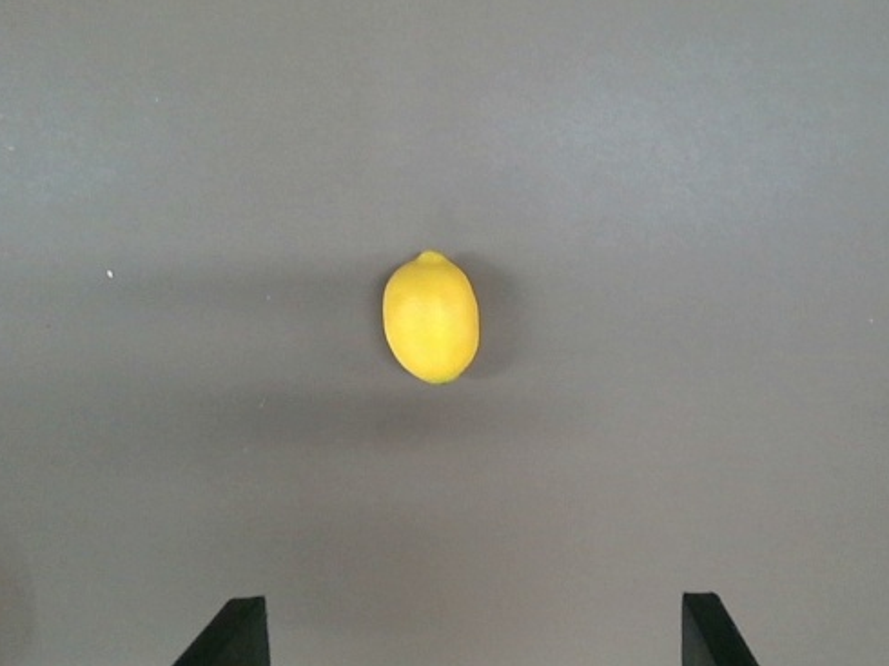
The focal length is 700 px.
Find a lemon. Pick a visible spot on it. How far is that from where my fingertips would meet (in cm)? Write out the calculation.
Where the fingertips would meet: pixel (475, 606), depth ≈ 16.4 cm
Lemon: pixel (430, 302), depth ≈ 46.4 cm
Ahead = object depth − fingertip depth = 46.4 − 16.4 = 30.0 cm
Right of the fingertips ≈ -4.9 cm
Down from the fingertips ≈ -9.2 cm
Total distance = √(ahead² + right² + down²) = √(30.0² + (-4.9)² + (-9.2)²) = 31.8 cm
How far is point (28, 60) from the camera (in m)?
0.49
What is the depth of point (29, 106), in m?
0.49
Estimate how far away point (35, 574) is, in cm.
57.2
